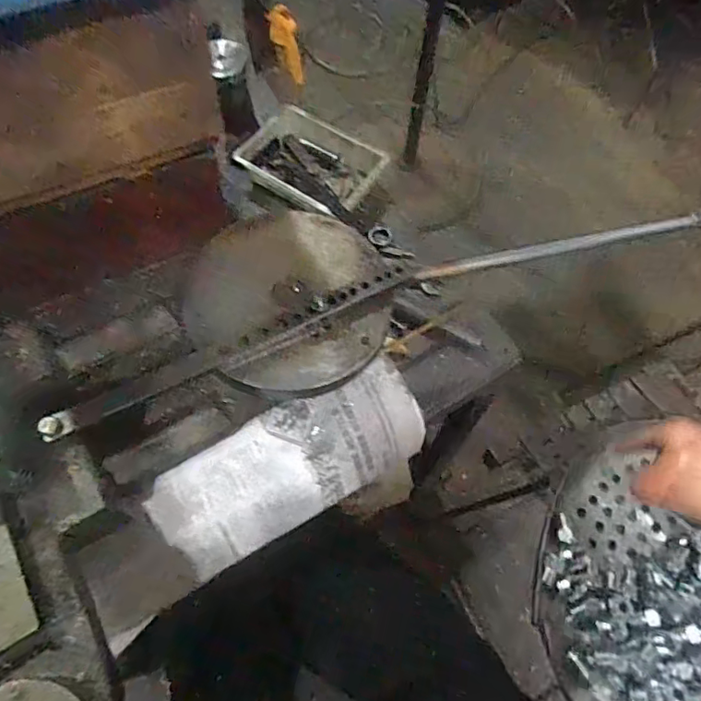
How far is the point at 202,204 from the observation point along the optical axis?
636 mm

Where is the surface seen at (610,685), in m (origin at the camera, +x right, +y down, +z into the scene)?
(0.234, 0.302, 0.488)

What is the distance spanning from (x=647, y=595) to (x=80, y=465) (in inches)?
20.92

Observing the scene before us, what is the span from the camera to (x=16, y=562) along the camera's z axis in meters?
0.387

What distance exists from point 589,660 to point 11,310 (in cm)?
61.8

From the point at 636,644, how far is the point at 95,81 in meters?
0.682

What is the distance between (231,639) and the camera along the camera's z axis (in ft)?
1.928

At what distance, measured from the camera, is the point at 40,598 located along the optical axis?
0.377 m

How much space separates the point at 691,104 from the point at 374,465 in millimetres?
1519

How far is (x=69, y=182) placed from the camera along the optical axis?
19.81 inches

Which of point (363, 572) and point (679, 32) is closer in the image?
point (363, 572)

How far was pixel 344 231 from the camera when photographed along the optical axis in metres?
0.548

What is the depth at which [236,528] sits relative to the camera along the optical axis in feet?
1.787

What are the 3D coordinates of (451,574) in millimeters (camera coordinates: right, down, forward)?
(116, 258, 625)

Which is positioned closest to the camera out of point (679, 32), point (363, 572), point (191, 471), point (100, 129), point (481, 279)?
point (100, 129)

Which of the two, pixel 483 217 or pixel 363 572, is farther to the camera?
pixel 483 217

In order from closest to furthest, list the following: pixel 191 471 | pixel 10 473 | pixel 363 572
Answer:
pixel 10 473 < pixel 191 471 < pixel 363 572

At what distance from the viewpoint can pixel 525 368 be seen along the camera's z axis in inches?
49.91

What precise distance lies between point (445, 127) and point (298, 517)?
1380 millimetres

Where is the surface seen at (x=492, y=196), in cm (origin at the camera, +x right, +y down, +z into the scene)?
(43.6, -47.6, 166.9)

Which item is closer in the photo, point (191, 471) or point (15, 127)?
point (15, 127)

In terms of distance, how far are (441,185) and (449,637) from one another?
1.399 metres

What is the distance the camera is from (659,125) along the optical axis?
150.9 centimetres
